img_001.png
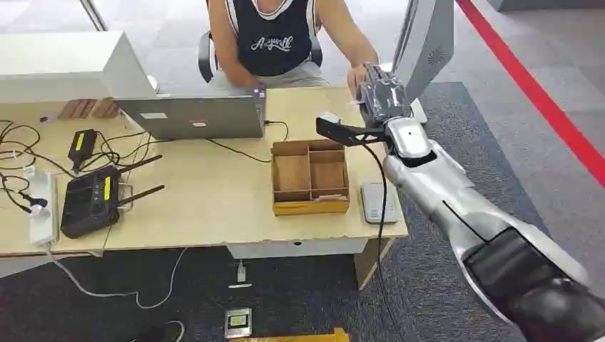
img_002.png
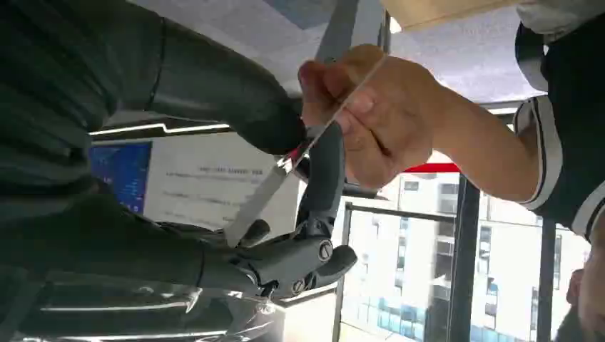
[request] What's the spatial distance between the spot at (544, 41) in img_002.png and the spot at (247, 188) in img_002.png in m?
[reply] 3.37 m.
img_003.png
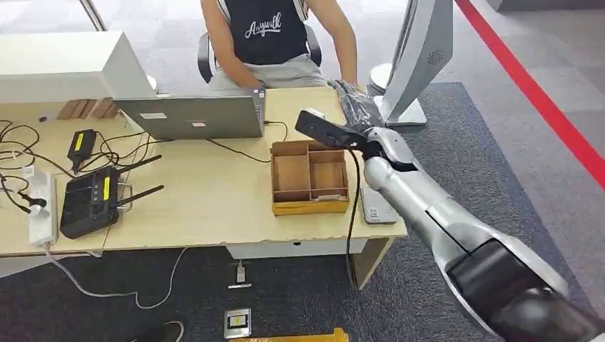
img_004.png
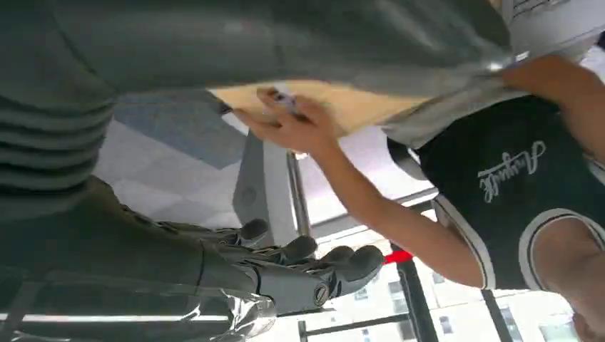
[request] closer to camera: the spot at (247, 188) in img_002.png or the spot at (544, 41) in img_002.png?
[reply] The spot at (544, 41) in img_002.png.
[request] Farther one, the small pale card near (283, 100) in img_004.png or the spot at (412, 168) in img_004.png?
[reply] The spot at (412, 168) in img_004.png.
